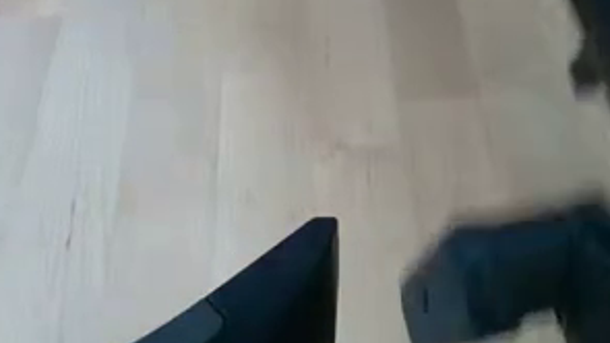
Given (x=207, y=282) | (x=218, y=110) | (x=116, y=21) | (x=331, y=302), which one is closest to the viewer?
(x=331, y=302)

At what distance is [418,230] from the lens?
1.020 ft

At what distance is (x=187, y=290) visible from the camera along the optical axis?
0.977 ft

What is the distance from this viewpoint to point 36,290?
29.9 centimetres

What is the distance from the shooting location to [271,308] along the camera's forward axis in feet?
0.243

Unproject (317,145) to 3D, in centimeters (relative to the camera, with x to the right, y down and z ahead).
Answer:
(0.7, -1.3, 33.9)

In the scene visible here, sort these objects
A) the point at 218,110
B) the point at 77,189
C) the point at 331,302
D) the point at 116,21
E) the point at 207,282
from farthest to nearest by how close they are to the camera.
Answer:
1. the point at 116,21
2. the point at 218,110
3. the point at 77,189
4. the point at 207,282
5. the point at 331,302

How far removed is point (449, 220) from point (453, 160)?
35mm

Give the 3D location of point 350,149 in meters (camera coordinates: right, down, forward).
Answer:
(0.024, -0.011, 0.337)

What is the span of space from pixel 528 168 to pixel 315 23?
0.148 meters

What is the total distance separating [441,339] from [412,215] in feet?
0.661

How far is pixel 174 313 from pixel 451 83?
0.186 meters

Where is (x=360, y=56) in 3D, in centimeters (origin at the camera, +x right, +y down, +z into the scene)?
(3.2, -6.4, 37.2)

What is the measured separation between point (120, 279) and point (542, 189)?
20.1 centimetres

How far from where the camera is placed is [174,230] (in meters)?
0.314

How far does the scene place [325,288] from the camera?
0.300 ft

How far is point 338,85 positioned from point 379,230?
0.296ft

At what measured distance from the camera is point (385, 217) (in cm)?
31.5

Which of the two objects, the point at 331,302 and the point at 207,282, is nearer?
the point at 331,302

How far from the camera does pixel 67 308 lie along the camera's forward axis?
29.4 centimetres

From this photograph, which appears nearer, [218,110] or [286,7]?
[218,110]

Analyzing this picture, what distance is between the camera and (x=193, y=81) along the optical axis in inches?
14.32

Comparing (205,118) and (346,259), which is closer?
(346,259)
